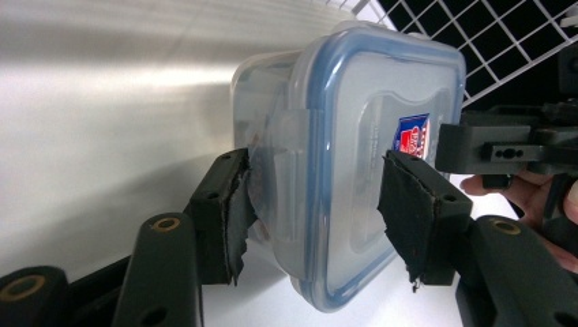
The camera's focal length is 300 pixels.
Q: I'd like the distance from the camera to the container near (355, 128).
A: The depth is 0.092 m.
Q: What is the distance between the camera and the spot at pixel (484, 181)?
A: I'd estimate 0.207 m.
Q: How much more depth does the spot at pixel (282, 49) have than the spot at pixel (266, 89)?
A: About 0.117 m further away.
